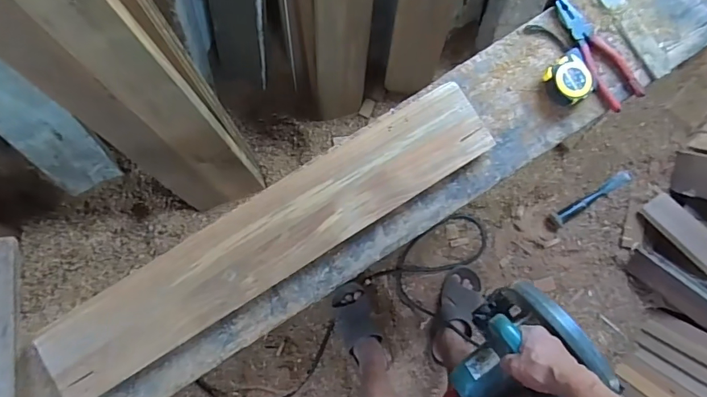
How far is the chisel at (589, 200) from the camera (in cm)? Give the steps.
Edges: (547, 226), (631, 173)
Actual size ≈ 28.2 cm
Size in pixels = √((631 − 547)² + (226 − 173)²) = 99 px
Focal length ≈ 450 px
Distance = focal length × actual size ÷ size in pixels = 450 × 28.2 ÷ 99 = 128.2 cm
